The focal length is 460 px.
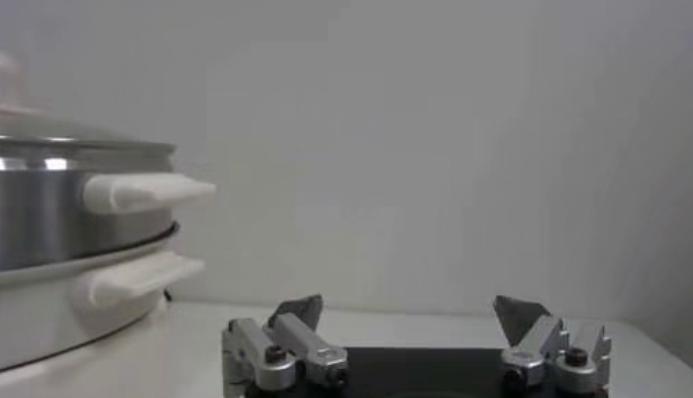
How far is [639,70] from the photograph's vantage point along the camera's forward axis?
53.0 centimetres

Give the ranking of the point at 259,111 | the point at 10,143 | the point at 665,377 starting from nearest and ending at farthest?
the point at 10,143 < the point at 665,377 < the point at 259,111

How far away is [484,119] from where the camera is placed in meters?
0.569

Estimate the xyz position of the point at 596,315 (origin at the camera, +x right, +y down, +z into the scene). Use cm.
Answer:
(33.6, 15.6, 57.8)

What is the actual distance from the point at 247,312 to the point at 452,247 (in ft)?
0.938

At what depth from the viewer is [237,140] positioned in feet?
2.096

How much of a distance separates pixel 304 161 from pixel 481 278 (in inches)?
11.24

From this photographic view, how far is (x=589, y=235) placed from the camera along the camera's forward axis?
56.6 centimetres

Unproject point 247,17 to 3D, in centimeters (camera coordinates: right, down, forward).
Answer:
(-13.0, -24.1, 61.6)

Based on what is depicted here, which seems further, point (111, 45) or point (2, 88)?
point (111, 45)

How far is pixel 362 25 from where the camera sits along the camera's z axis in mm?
584

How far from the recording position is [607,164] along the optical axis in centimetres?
55.1

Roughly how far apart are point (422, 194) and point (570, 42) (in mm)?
266

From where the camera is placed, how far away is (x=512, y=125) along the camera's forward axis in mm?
564

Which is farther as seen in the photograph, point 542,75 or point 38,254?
point 542,75

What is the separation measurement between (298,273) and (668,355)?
1.522 ft

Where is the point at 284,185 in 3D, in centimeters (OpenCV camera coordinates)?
(-8.1, -1.9, 62.6)

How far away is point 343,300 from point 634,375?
35.8cm

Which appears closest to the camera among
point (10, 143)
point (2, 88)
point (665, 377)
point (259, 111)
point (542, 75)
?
point (10, 143)

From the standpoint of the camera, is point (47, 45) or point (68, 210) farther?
point (47, 45)

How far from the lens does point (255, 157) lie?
0.633 meters

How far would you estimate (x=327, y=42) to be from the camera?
59.7 cm

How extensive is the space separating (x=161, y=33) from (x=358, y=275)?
0.423 meters
